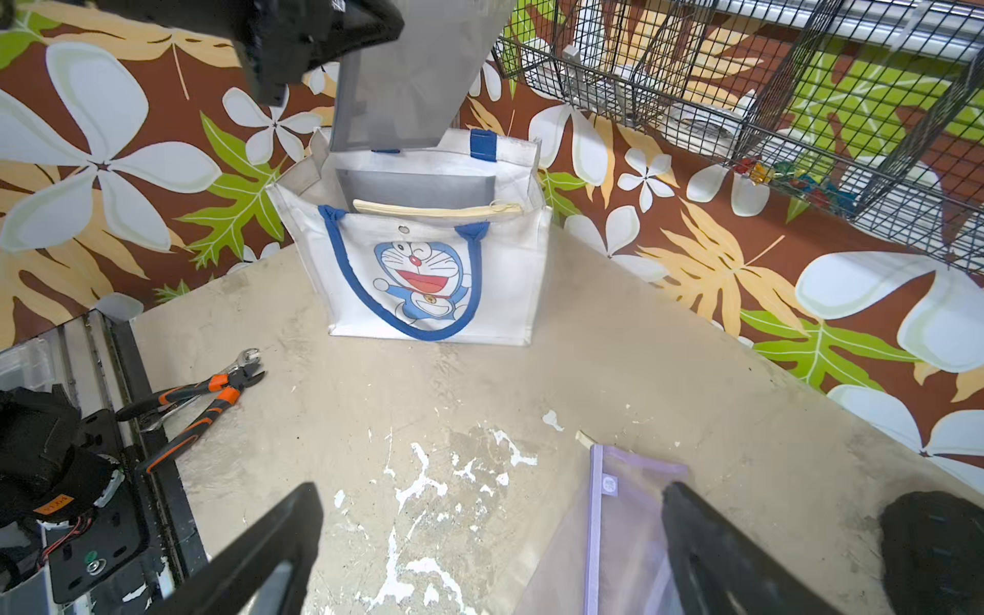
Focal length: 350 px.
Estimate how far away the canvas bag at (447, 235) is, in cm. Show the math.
Physical size ≈ 30.1 cm
Edges: (287, 227), (547, 240)
Apparent size = √((547 - 287)² + (240 - 227)²) = 260 px
Depth = focal length · physical size / apparent size = 350 · 30.1 / 260 = 40.5 cm
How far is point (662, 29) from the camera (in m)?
0.451
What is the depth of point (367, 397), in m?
0.479
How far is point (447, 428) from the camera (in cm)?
45.6
